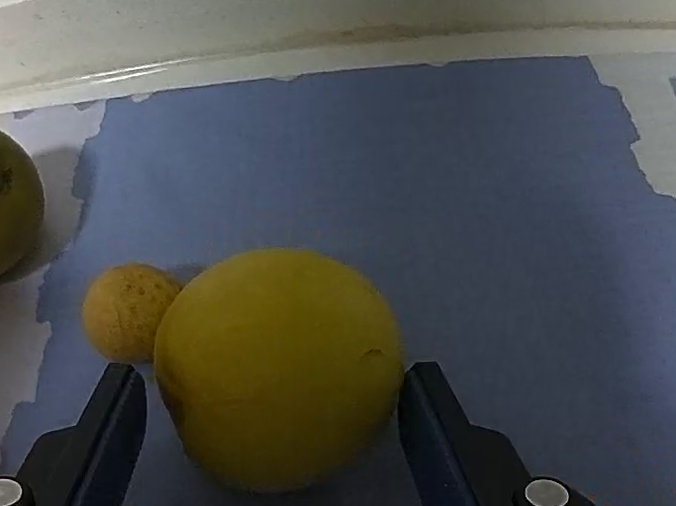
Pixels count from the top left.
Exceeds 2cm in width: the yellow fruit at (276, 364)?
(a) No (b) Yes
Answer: b
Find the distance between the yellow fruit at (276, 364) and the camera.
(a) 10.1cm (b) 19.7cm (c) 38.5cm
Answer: a
